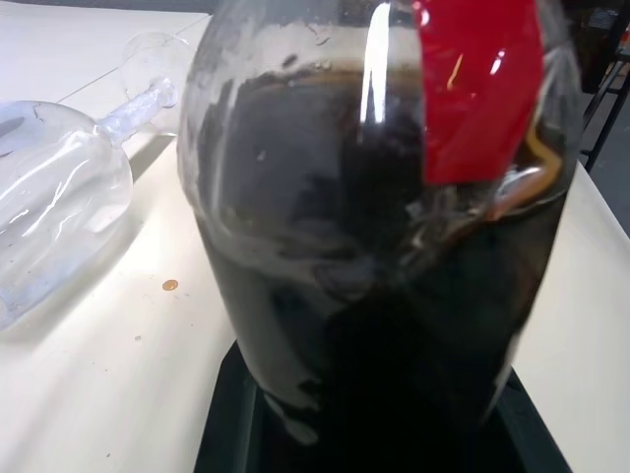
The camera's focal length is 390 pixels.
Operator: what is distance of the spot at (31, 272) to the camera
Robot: Its depth is about 14.7 centimeters.
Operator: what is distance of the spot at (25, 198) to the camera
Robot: Its depth is about 15.2 centimeters.
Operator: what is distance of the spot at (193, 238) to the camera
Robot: Its depth is about 19.1 centimeters.
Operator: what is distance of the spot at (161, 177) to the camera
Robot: Its depth is about 22.5 centimeters.
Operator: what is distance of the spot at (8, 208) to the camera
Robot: Its depth is about 14.7 centimeters.
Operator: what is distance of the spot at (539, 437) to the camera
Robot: Its depth is about 6.2 centimeters.
